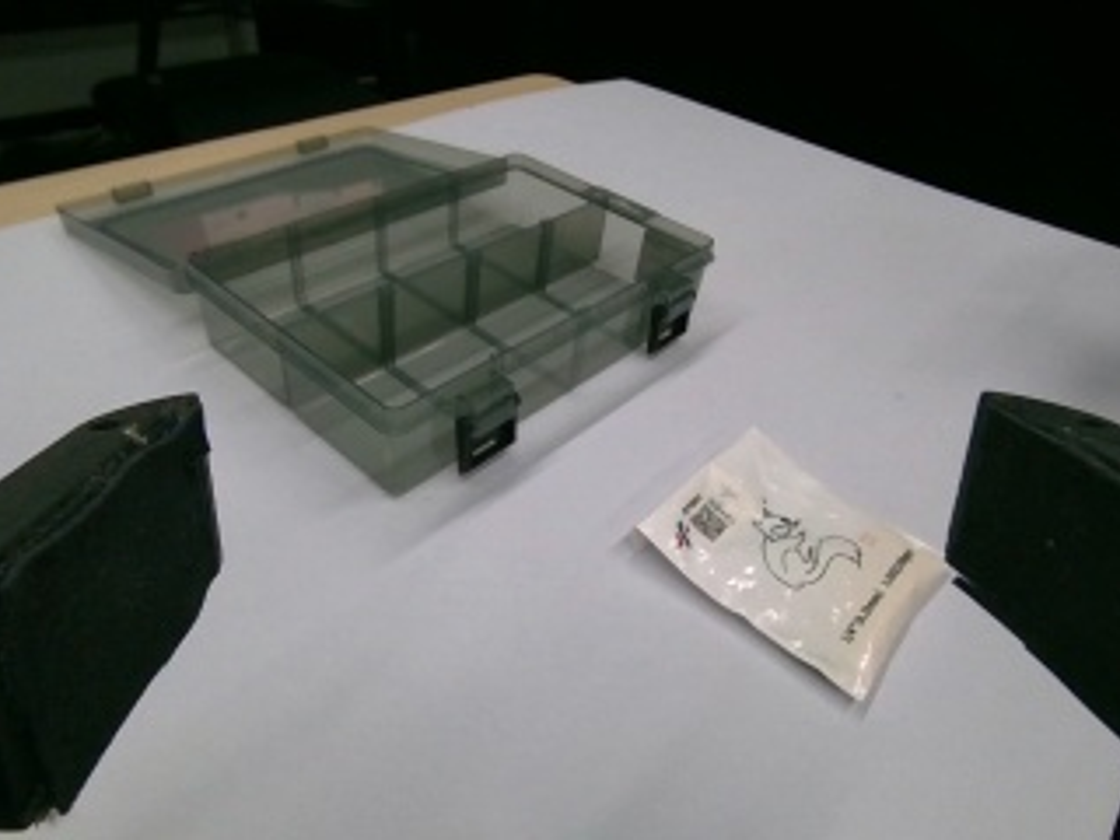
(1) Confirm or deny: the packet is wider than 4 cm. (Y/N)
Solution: Y
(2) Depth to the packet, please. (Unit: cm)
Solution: 24.9 cm
